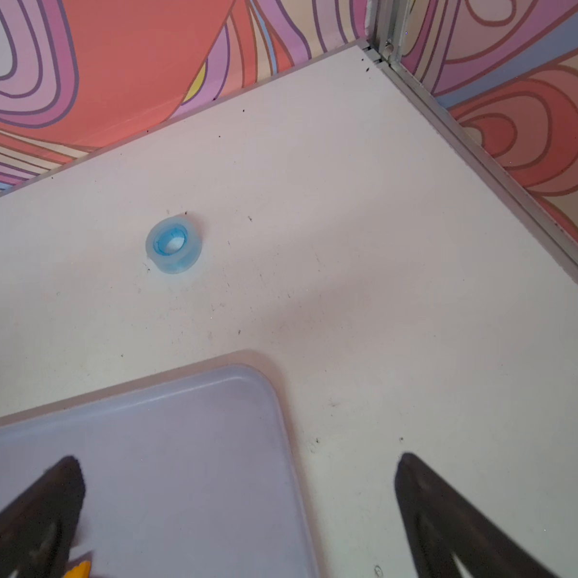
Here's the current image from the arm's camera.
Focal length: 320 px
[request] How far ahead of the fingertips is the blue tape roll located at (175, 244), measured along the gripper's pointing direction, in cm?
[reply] The approach-axis offset between the TCP and the blue tape roll located at (175, 244) is 25.5 centimeters.
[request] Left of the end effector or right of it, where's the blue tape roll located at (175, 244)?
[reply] Relative to the gripper, the blue tape roll located at (175, 244) is on the left.
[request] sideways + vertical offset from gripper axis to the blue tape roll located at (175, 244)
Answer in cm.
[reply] To line the gripper up with the blue tape roll located at (175, 244) in its own frame, it should move 7.3 centimeters left and 2.4 centimeters down.
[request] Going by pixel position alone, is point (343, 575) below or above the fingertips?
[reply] Point (343, 575) appears below the fingertips in the camera image.
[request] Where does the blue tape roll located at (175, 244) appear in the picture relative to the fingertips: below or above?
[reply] In the picture, the blue tape roll located at (175, 244) is above the fingertips.
